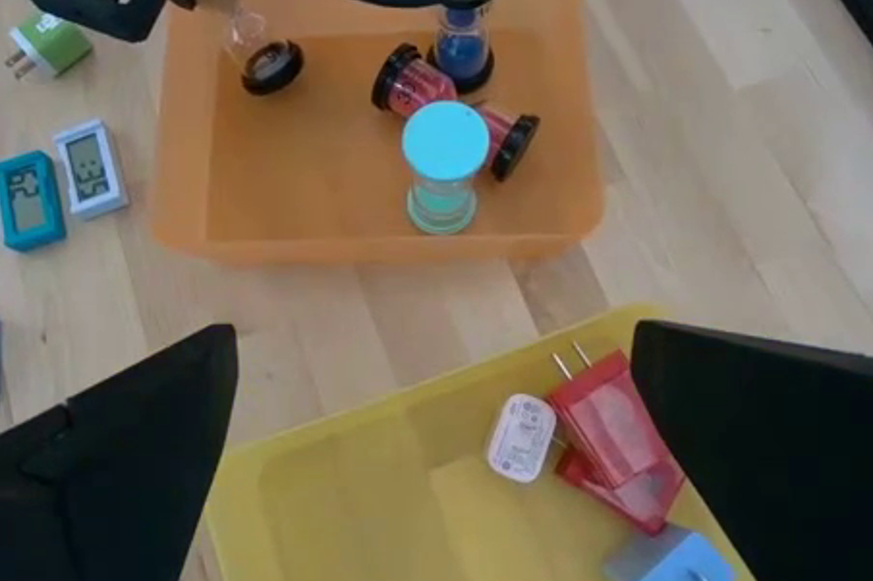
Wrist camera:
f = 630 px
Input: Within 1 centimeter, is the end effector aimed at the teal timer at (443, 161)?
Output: no
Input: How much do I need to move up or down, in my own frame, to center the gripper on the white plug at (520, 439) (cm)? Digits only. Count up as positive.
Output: -15.2
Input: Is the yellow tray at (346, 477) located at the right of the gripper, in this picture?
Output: no
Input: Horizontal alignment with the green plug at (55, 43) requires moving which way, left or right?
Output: left
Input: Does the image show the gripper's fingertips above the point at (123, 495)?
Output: yes
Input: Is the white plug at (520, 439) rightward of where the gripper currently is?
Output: yes
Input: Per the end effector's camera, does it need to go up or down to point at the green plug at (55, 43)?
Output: up
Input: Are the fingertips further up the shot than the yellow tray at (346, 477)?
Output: yes
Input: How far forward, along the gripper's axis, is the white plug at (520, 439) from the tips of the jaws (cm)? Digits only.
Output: 17.3
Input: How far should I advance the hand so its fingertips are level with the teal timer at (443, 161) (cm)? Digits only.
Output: 21.5
